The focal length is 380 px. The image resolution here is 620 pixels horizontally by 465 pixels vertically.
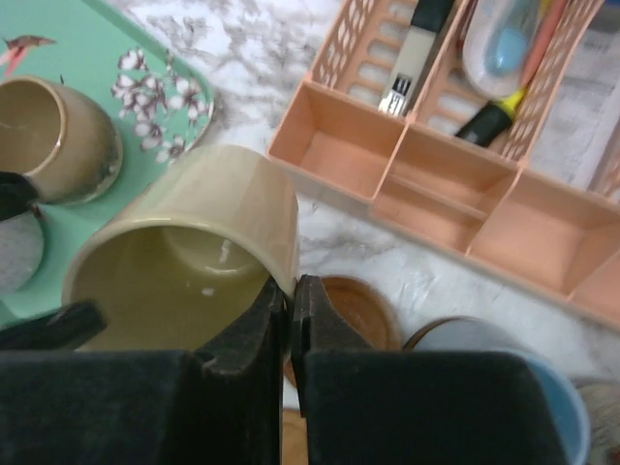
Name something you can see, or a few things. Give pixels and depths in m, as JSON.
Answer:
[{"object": "pale yellow cup", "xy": [194, 223], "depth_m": 0.115}]

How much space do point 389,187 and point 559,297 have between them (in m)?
0.15

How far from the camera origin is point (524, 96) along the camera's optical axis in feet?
1.08

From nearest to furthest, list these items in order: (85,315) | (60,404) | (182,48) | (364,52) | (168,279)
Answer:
1. (60,404)
2. (85,315)
3. (168,279)
4. (364,52)
5. (182,48)

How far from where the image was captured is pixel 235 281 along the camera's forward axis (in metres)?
0.20

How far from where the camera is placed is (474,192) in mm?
323

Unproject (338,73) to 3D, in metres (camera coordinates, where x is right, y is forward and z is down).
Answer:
(0.024, 0.341, -0.145)

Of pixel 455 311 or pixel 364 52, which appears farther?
pixel 364 52

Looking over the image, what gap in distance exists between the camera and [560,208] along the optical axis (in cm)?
27.9

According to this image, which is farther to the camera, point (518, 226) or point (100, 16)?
point (100, 16)

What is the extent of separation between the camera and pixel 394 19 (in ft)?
1.20

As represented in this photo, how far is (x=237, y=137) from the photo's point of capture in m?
0.37

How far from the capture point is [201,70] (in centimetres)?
38.4

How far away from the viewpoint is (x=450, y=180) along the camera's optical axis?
0.33 meters

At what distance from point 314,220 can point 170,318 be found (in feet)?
0.64

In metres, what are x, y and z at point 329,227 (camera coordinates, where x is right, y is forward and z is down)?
(0.016, 0.347, -0.006)

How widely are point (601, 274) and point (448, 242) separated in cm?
12.8

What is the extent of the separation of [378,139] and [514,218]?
5.00 inches
